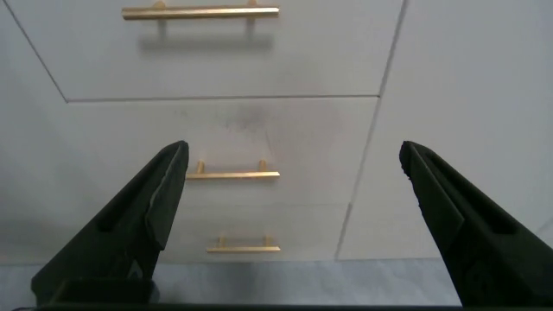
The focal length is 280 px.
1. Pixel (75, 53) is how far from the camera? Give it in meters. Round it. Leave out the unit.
0.31
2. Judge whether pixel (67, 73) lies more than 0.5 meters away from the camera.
no
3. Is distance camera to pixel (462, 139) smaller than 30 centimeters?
no
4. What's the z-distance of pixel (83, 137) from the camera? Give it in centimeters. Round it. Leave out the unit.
40
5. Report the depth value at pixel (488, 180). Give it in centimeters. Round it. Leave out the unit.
50
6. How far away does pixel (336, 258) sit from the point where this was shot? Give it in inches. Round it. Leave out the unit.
28
